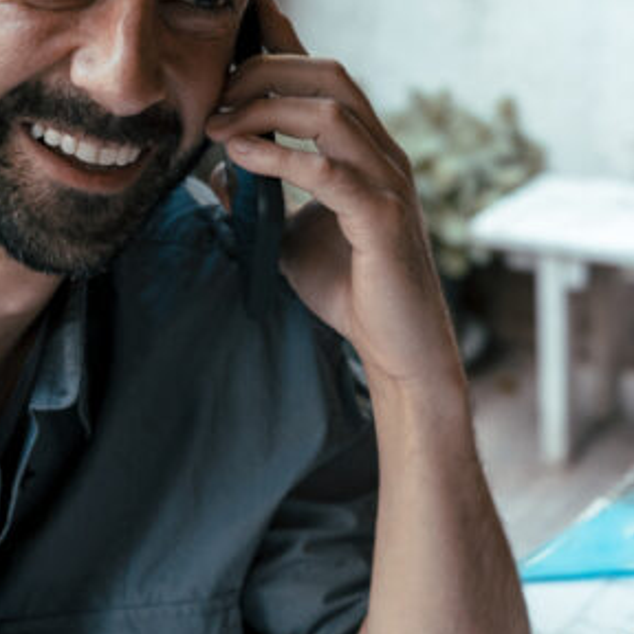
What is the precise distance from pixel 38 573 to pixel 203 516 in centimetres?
13

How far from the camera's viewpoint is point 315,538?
4.35 ft

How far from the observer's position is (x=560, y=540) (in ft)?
5.24

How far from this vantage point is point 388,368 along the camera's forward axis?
128cm

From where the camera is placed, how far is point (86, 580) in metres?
1.28

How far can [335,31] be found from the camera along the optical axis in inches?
181

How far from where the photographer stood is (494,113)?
4.29 meters

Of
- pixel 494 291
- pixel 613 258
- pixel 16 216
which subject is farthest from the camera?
pixel 494 291

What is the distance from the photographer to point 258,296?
4.38ft

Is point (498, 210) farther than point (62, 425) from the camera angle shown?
Yes

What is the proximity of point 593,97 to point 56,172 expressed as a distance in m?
3.12

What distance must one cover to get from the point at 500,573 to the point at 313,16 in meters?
3.50

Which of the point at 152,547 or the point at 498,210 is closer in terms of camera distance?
the point at 152,547

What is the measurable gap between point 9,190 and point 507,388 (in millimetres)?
3013

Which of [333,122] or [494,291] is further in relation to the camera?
[494,291]

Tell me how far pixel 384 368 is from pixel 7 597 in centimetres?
32

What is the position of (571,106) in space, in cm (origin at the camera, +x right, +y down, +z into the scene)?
(63, -52, 419)

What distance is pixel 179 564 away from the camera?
129 centimetres

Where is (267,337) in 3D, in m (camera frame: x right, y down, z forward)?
(-0.04, 0.02, 1.34)

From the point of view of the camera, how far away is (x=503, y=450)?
379 centimetres

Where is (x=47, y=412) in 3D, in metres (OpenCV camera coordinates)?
(-0.19, 0.07, 1.24)

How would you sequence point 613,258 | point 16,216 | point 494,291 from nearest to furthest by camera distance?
point 16,216
point 613,258
point 494,291

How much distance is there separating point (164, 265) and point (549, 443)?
249 cm
